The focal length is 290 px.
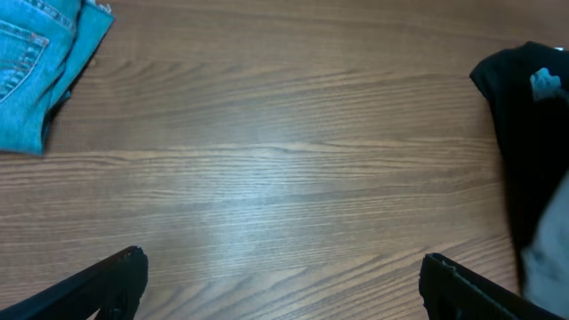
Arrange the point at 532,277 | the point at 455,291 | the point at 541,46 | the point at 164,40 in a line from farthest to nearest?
the point at 541,46 → the point at 532,277 → the point at 164,40 → the point at 455,291

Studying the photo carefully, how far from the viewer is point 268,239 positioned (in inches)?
14.08

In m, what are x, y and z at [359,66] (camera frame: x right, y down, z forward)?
(0.121, -0.154, 0.469)

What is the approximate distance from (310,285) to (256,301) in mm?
69

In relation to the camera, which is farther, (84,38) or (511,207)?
(511,207)

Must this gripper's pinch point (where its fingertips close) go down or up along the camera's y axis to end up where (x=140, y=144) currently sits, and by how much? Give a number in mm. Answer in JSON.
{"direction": "up", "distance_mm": 53}

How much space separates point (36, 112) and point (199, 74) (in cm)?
18.4

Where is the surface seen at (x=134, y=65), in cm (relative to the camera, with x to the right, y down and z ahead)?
(-19.6, -12.4, 37.3)

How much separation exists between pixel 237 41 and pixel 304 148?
186mm

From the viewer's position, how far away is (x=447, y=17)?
1.834 ft

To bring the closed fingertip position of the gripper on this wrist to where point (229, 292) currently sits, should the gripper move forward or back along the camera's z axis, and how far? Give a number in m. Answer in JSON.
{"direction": "forward", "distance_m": 0.236}

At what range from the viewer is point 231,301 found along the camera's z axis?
1.078ft

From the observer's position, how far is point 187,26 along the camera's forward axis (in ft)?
1.34

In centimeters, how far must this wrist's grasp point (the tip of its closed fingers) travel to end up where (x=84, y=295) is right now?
5.4

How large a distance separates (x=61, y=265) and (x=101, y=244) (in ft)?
0.13

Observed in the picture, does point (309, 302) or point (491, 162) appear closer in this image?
point (309, 302)

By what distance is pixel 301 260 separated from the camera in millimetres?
361

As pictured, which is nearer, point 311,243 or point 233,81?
point 311,243

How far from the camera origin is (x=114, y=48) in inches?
14.65

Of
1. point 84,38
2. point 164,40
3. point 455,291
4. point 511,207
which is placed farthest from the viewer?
point 511,207

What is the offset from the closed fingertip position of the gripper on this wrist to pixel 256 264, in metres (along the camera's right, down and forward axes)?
(-0.034, 0.091, 0.251)

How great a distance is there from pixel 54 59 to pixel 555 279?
74.3cm

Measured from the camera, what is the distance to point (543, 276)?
0.44m

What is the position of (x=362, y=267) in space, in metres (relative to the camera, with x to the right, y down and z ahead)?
(0.102, 0.140, 0.379)

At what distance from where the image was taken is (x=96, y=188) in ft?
1.06

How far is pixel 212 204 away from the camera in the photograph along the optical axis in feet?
1.16

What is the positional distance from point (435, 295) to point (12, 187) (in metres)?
0.40
